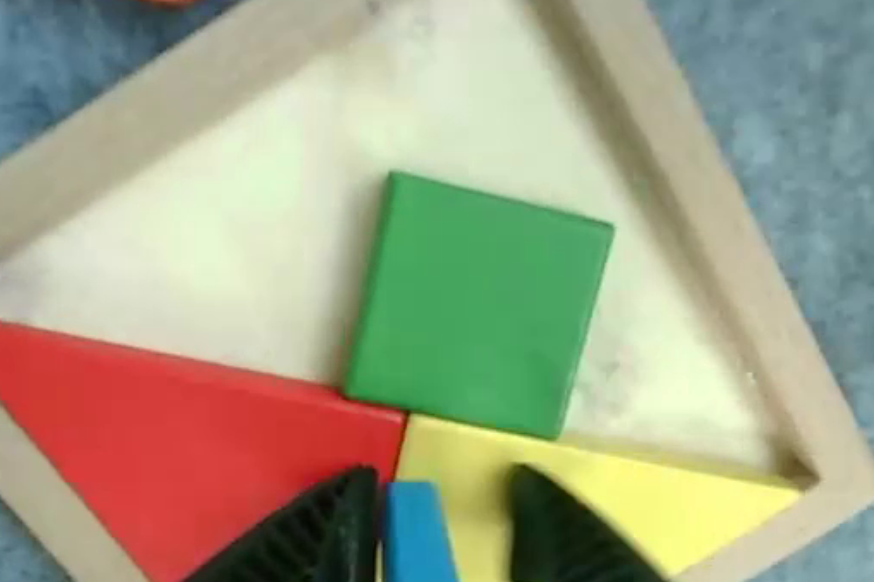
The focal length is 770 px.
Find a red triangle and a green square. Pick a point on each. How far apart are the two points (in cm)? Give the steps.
Red triangle: pixel (182, 452), depth ≈ 12.0 cm
Green square: pixel (479, 294), depth ≈ 11.9 cm
Offset in the image plane ≈ 5.2 cm
Depth offset = 12.0 - 11.9 = 0.1 cm
Straight-line distance = √(offset in the image plane² + depth offset²) = √(5.2² + 0.1²) = 5.2 cm
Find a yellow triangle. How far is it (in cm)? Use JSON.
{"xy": [679, 512], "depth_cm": 13.1}
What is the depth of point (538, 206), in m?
0.117
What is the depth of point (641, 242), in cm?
12.6
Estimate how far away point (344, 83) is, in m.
0.116
